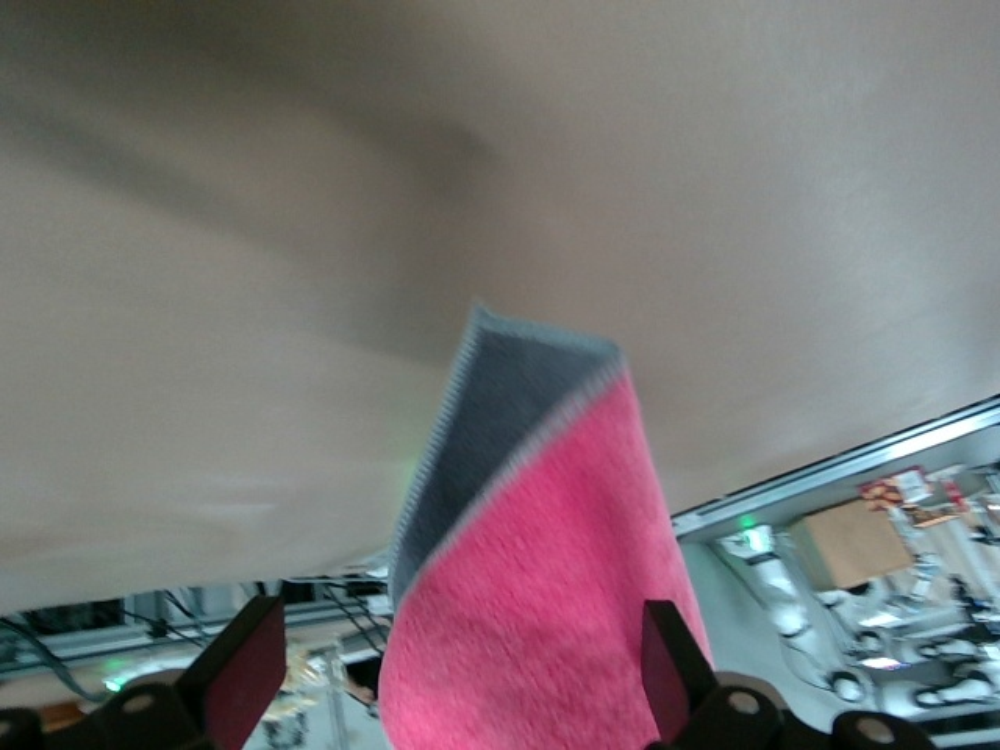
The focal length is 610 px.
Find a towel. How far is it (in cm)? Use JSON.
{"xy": [539, 625], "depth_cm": 18.0}
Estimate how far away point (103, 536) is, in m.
0.551
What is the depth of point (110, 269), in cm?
25.4
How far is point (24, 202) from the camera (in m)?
0.214
